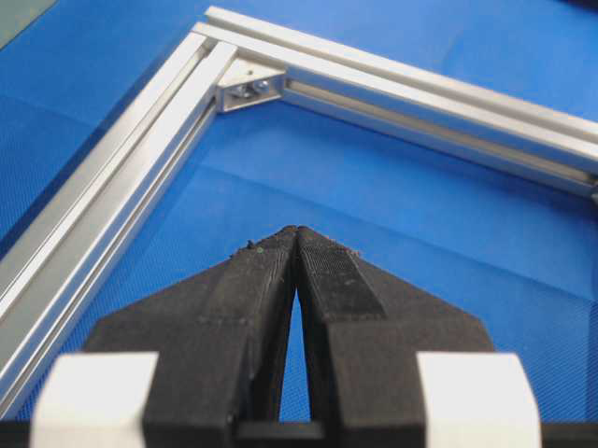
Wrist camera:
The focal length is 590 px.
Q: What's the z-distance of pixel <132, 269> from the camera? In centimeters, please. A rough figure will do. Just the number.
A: 26
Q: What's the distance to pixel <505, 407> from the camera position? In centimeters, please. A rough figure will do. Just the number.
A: 6
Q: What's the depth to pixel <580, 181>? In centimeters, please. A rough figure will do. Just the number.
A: 30
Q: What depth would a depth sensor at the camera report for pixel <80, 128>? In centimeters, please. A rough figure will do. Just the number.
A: 31
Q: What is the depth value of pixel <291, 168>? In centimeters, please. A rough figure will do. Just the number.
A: 30
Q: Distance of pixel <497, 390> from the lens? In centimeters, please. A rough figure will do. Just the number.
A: 6
